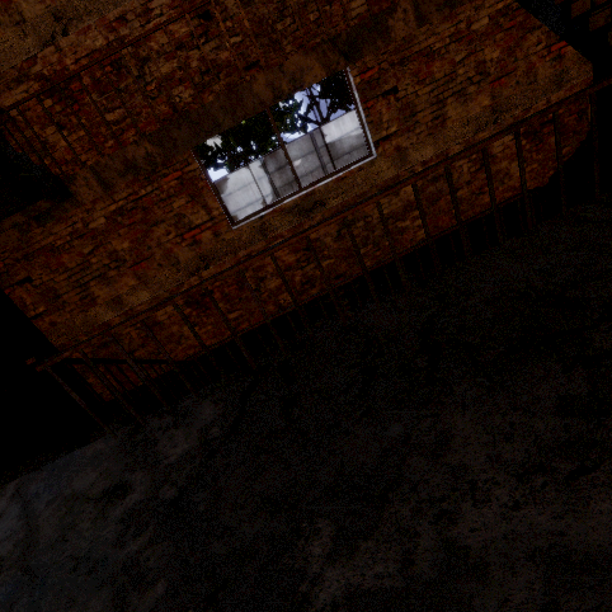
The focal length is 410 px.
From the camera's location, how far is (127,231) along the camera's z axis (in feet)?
21.1

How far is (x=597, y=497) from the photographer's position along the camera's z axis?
58.4 inches

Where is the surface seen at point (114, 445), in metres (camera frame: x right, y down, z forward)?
(-1.49, 1.09, 3.06)

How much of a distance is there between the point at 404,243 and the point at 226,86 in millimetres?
3816

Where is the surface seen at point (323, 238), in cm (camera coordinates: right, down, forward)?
(28, -115, 714)

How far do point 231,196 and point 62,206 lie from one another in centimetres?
1823

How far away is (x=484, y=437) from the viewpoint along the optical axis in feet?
6.14

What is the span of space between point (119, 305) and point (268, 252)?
5071 millimetres

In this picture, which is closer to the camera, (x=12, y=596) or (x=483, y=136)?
(x=12, y=596)

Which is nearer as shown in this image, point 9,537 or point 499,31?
point 9,537

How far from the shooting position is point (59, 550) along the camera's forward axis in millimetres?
2340

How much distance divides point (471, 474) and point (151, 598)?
5.28ft

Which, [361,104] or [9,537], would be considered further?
[361,104]

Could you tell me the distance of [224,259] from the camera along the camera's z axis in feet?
22.7

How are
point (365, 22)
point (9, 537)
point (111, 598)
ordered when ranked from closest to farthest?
point (111, 598) → point (9, 537) → point (365, 22)

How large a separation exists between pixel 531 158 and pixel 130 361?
292 inches

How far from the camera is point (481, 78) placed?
6.63 metres

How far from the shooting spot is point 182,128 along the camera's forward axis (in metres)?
4.62

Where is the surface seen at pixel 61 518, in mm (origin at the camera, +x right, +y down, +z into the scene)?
(-1637, 1425, 2577)

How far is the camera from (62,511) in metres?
2.64

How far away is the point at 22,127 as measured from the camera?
5.64m

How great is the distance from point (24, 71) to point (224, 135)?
23.0 metres

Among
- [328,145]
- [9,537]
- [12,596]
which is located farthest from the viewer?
[328,145]
